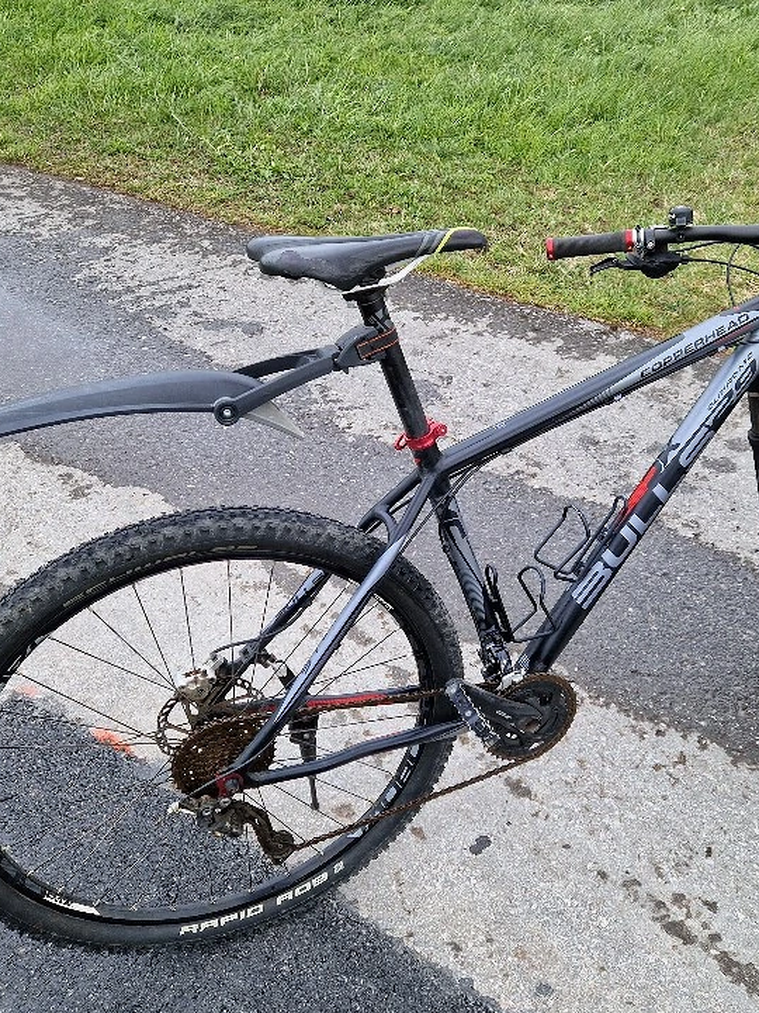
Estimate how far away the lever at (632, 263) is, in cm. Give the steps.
Edges: (589, 269), (688, 261)
Physical size ≈ 15.5 cm
Apparent size = √((688 - 589)² + (269 - 261)²) = 99 px
Focal length ≈ 930 px
Distance from the camera = focal length · physical size / apparent size = 930 · 15.5 / 99 = 145.6 cm
